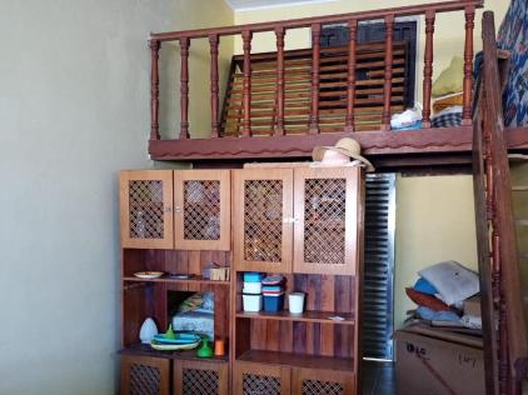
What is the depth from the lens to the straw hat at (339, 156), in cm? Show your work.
Edges: (311, 155), (373, 165)
Real span parallel to the image plane ≈ 36.2 cm
Apparent span = sqrt((373 - 311)^2 + (165 - 155)^2) = 63 px
Focal length ≈ 420 px
Distance = focal length * real span / apparent span = 420 * 36.2 / 63 = 241.3 cm
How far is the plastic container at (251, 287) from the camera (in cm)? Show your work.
Edges: (242, 288), (261, 288)
Real span parallel to the image plane ≈ 12.3 cm
Apparent span = 261 - 242 = 19 px
Distance = focal length * real span / apparent span = 420 * 12.3 / 19 = 271.9 cm
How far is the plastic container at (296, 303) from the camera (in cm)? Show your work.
Edges: (296, 292), (296, 315)
Real span parallel to the image plane ≈ 14.5 cm
Apparent span = 315 - 292 = 23 px
Distance = focal length * real span / apparent span = 420 * 14.5 / 23 = 264.8 cm
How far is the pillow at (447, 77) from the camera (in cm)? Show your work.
Edges: (454, 56), (453, 93)
Real span parallel to the image plane ≈ 27.6 cm
Apparent span = sqrt((454 - 453)^2 + (93 - 56)^2) = 37 px
Distance = focal length * real span / apparent span = 420 * 27.6 / 37 = 313.3 cm
